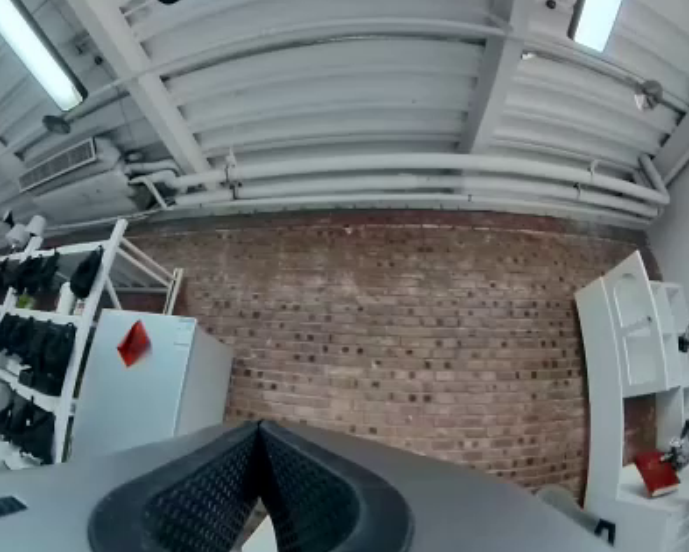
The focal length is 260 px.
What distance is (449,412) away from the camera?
4.293 feet

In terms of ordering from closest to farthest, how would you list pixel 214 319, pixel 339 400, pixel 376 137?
pixel 339 400, pixel 214 319, pixel 376 137

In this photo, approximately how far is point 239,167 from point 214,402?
4.286 feet

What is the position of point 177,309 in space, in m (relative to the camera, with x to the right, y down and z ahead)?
(-1.066, 0.214, 1.473)

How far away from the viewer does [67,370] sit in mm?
671

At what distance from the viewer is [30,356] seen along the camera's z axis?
0.638m

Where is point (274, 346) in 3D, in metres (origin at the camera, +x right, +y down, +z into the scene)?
(-0.382, 0.397, 1.414)

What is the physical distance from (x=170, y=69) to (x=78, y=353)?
5.121 feet

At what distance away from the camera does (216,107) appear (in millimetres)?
1349

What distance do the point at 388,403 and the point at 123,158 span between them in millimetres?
2389

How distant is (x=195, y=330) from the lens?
868 mm

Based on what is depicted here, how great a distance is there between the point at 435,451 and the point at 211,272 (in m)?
1.683

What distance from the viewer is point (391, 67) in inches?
49.93

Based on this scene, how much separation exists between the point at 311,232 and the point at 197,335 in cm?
104.6

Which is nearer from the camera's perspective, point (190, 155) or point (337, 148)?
point (190, 155)

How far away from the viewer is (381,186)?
1.582 meters

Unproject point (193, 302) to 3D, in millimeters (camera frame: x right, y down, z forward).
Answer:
(-954, 166, 1495)

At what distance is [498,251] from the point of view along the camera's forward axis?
67.21 inches

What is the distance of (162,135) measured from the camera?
124.7cm

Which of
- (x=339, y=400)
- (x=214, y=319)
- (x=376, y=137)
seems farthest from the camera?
(x=376, y=137)

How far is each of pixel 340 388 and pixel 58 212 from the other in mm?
2798

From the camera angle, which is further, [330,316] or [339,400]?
[330,316]

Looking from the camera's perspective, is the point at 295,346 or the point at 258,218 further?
the point at 258,218
